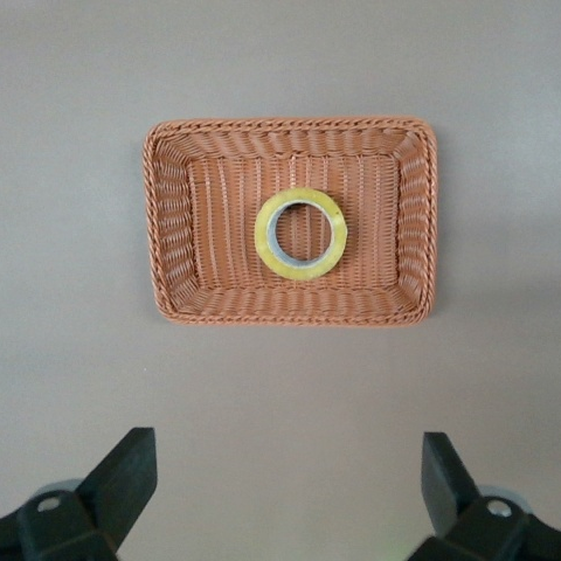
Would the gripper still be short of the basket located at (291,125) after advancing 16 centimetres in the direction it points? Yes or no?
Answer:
Yes
